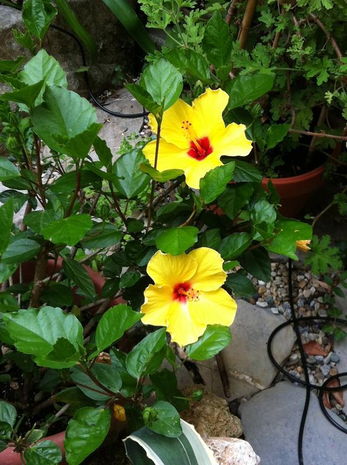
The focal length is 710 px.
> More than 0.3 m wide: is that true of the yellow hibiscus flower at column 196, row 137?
Nope
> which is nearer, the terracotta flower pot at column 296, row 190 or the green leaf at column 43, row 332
green leaf
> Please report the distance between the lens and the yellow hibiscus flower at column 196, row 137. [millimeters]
955
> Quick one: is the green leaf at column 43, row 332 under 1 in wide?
Nope
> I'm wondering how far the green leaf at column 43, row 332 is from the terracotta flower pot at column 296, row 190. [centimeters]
80.9
